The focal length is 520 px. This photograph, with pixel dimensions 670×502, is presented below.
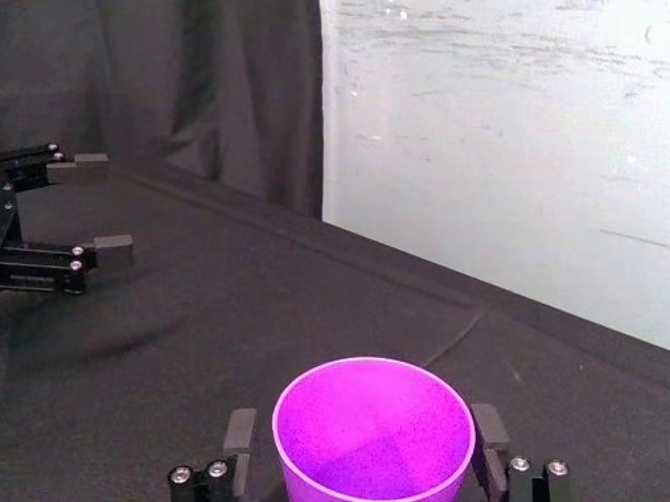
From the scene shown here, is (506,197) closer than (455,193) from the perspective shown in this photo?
Yes

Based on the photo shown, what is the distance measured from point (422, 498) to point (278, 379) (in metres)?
0.17

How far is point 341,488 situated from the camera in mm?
207

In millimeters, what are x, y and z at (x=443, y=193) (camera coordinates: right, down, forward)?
(157, -83, 758)

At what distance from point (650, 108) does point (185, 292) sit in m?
0.51

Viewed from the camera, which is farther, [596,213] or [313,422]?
[596,213]

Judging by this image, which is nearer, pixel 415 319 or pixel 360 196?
pixel 415 319

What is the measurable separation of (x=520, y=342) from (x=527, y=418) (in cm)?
7.1

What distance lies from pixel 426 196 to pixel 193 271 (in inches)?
17.49

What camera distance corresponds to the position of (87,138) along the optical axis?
28.11 inches

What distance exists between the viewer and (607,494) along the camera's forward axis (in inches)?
9.26

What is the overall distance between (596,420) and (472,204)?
1.584ft

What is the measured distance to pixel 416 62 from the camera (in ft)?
2.37

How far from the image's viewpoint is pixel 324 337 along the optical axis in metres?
0.34

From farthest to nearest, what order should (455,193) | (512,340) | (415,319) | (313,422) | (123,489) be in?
(455,193) → (415,319) → (512,340) → (123,489) → (313,422)

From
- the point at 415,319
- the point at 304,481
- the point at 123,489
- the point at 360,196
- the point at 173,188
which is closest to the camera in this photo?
the point at 304,481

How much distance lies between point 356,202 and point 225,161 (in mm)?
224

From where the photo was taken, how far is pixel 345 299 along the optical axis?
1.279 ft

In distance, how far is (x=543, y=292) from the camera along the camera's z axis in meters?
0.70

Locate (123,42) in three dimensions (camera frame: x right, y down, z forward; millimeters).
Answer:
(-281, -276, 691)

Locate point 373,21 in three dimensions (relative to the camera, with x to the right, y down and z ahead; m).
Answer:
(0.054, -0.327, 0.748)

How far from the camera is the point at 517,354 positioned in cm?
33.0

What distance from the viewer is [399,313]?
0.37 meters
